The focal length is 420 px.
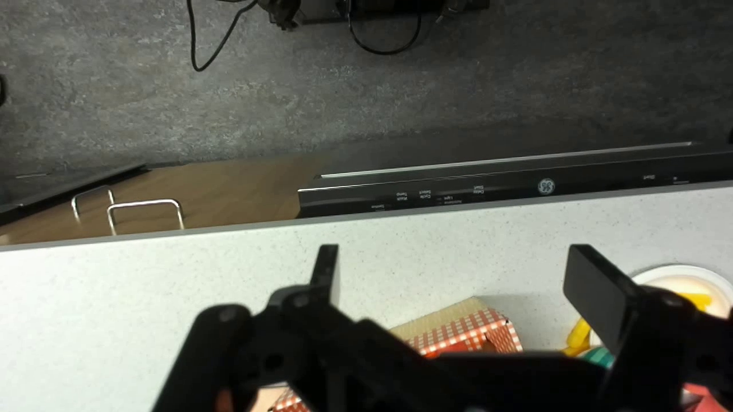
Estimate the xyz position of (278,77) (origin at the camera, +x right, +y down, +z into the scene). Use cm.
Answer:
(-27.6, -39.8, 128.8)

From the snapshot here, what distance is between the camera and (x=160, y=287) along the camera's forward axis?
0.517 m

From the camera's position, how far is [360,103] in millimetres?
1297

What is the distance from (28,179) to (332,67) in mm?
1072

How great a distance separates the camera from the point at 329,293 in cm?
12.5

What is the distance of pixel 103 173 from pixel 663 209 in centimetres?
115.5

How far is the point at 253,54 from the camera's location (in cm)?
127.3

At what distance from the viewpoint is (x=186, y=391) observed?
84 millimetres

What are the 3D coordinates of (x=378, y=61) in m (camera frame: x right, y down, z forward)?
(0.029, -0.438, 1.263)

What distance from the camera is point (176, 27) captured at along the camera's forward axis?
126.2 centimetres

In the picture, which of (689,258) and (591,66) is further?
(591,66)

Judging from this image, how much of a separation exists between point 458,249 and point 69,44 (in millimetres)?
1402

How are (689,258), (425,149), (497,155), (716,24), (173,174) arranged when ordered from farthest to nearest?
(716,24)
(173,174)
(425,149)
(497,155)
(689,258)

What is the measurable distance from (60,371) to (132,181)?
592 mm

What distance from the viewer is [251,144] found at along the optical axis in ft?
4.415

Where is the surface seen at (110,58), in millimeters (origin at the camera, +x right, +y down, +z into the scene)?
(-794, -459, 1292)

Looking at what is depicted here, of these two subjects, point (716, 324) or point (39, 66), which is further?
point (39, 66)

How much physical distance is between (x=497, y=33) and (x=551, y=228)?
3.043 feet

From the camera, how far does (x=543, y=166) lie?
0.549m

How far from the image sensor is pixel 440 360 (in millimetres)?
93

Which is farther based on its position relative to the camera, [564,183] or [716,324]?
[564,183]

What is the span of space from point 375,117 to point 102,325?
0.956 m

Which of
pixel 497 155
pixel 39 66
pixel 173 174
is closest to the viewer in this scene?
pixel 497 155
